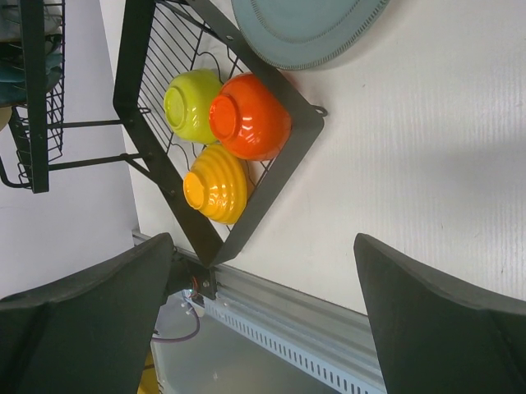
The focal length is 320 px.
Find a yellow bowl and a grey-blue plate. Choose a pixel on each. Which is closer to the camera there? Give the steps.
Yellow bowl: at (191, 93), depth: about 43.3 cm
Grey-blue plate: at (297, 34), depth: about 33.1 cm
Compare the depths: 33.1 < 43.3
Closer to the camera: grey-blue plate
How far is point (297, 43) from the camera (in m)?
0.33
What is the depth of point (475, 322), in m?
0.06
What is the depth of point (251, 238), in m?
0.51
